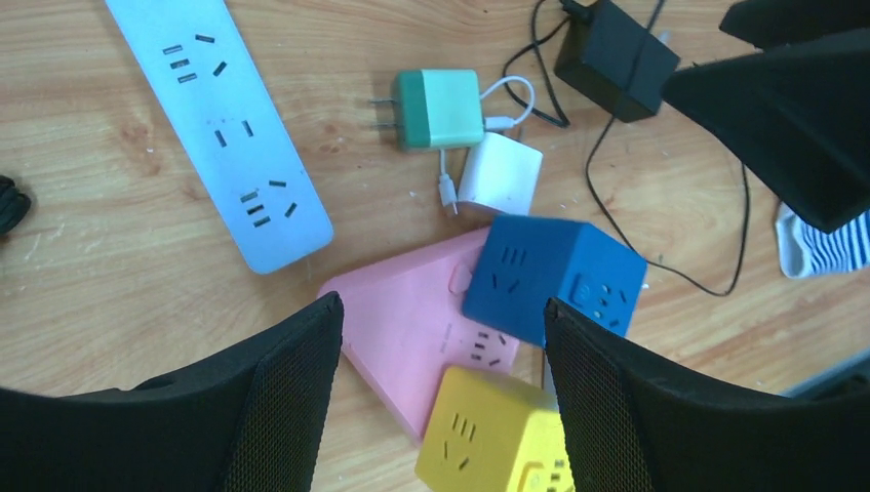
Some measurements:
To reach the white adapter block at (186, 43), the plug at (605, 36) would have to move horizontally in the image, toward the left.
Left/right direction to push the pink adapter to the white adapter block at (186, 43): left.
Considering only the image's vertical axis, the way the white adapter block at (186, 43) lies from the pink adapter is up.
